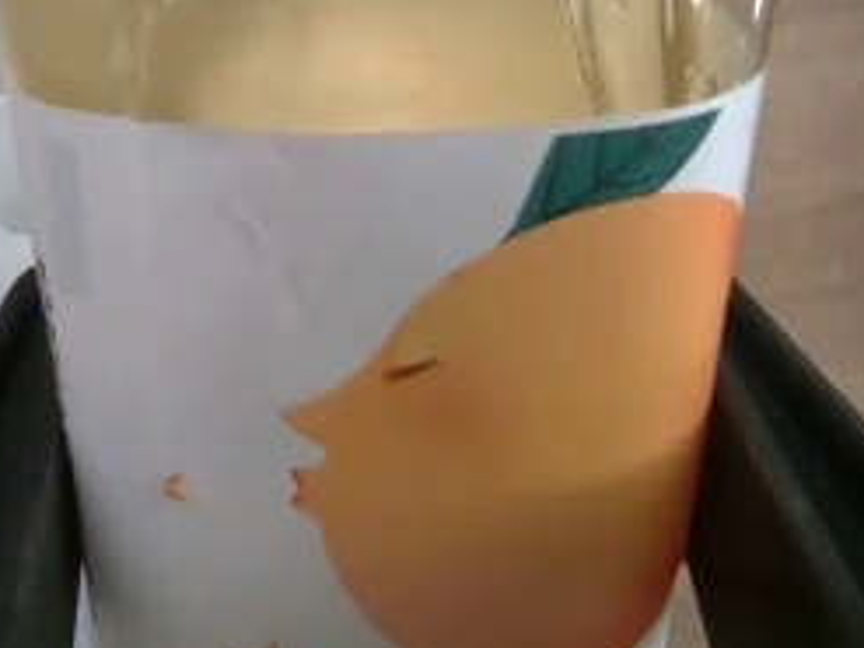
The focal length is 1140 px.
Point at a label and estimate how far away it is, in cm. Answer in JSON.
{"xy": [390, 324], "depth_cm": 7.9}
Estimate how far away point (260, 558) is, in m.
0.09
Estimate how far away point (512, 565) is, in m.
0.09
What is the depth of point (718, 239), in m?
0.09
